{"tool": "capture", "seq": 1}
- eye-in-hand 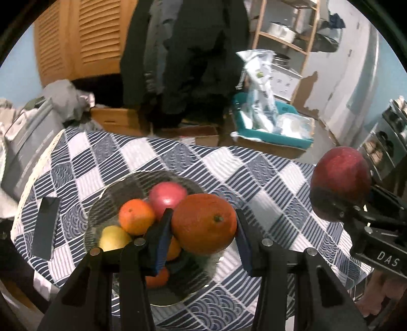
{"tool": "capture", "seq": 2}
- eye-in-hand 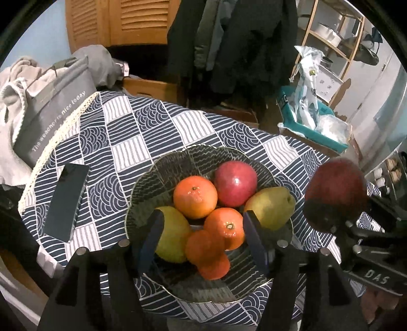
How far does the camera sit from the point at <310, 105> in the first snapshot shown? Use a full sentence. The point at <310, 105> in the first snapshot shown is at a depth of 56.4 inches.
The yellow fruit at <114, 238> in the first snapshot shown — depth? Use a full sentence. From where the picture was taken, the yellow fruit at <114, 238> in the first snapshot shown is about 8.0 inches away.
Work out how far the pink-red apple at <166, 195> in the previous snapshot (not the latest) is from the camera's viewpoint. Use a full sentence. Seen from the camera, the pink-red apple at <166, 195> in the previous snapshot (not the latest) lies at a depth of 9.7 inches.
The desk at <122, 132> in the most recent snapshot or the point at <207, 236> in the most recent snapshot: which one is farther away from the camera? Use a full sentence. Looking at the desk at <122, 132> in the most recent snapshot and the point at <207, 236> in the most recent snapshot, the one further back is the desk at <122, 132> in the most recent snapshot.
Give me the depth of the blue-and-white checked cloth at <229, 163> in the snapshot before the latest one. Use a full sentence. Along the camera's viewing axis, the blue-and-white checked cloth at <229, 163> in the snapshot before the latest one is 14.2 inches out.
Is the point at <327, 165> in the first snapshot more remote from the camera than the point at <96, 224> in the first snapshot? no
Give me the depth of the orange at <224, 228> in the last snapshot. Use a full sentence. The scene depth at the orange at <224, 228> in the last snapshot is 7.5 inches.
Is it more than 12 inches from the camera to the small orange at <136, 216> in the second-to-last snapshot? no
